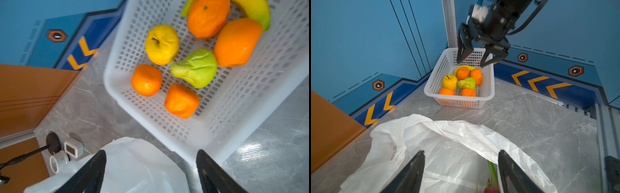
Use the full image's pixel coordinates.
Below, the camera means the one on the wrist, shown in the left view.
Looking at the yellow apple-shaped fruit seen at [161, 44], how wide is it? Something like 7.1cm.
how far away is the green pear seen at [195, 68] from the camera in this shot Somewhere near 19.7cm.
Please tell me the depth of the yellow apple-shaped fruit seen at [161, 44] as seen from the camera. It's 21.7cm away.
